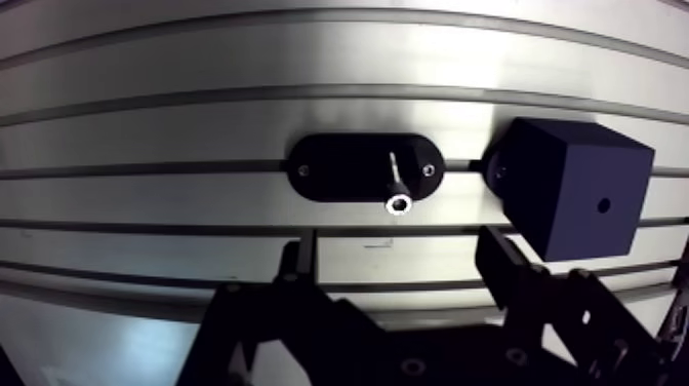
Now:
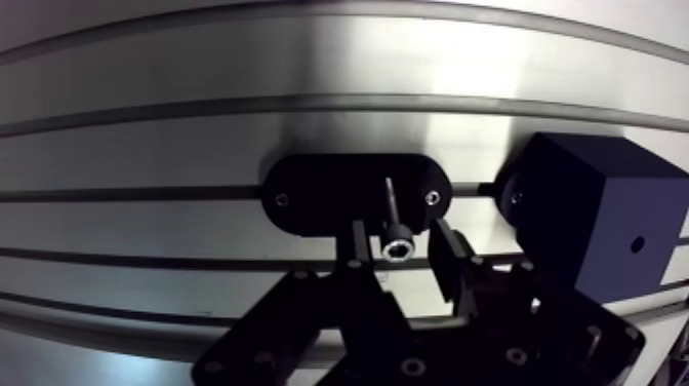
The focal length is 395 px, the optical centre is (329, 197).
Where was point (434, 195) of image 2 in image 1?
[430, 168]
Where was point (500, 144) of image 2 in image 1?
[485, 127]
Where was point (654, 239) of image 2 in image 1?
[619, 203]
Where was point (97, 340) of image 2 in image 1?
[128, 307]
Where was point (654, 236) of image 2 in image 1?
[620, 200]
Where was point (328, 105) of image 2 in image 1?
[341, 93]
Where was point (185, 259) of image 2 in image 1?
[215, 227]
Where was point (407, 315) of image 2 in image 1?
[409, 280]
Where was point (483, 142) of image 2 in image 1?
[471, 125]
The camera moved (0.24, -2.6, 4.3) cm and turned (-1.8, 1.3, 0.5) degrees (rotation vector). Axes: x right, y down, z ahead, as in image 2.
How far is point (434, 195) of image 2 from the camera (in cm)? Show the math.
Match in image 1: (430, 168)
Lens distortion: small
Without the rotation = (430, 168) rotated by (1.8, -1.3, -0.5) degrees = (420, 155)
Parallax in y = 155 − 195 = -40 px
Pixels from centre = 155 − 197 = -42 px
Depth = (focal length × move down − pixels from centre × move ahead) ÷ parallax = (395 × (-2.6) − (-42) × 4.3) ÷ (-40) = (-1027 − (-180.6)) ÷ (-40) = -846.4 ÷ (-40) = 21.2 cm
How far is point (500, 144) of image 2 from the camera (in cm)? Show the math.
Match in image 1: (485, 127)
Lens distortion: too large to triangulate
Estimated depth ≈ 20.9 cm
